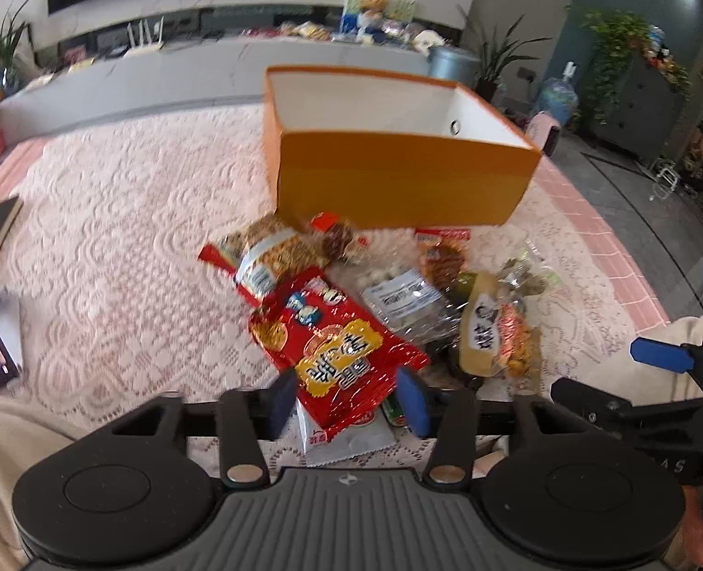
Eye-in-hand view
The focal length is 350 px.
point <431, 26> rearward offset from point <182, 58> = 12.5 inches
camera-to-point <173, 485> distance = 2.0 inches
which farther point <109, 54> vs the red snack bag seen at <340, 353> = point <109, 54>
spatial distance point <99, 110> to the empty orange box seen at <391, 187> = 72.4 inches
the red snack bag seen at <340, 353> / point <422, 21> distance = 81.8 inches
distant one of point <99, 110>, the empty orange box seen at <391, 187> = point <99, 110>
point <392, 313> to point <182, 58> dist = 66.6 inches
